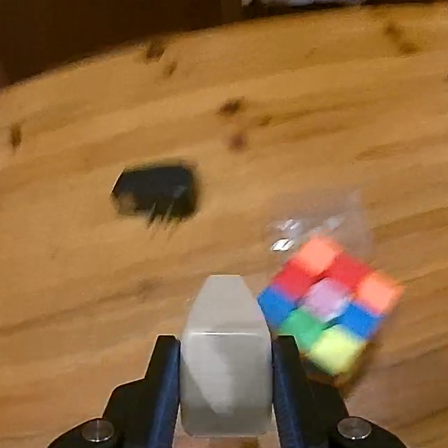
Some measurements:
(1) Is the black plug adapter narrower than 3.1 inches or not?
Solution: Yes.
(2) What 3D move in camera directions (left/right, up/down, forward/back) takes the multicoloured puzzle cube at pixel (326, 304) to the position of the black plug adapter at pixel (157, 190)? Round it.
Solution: 4 inches to the left / 3 inches up / 4 inches forward.
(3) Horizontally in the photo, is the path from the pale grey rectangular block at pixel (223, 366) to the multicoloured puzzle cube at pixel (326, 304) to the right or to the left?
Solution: Right.
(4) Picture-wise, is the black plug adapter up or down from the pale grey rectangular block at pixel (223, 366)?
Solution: Up.
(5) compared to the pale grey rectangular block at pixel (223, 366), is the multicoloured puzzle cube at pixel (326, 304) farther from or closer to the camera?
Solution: Farther.
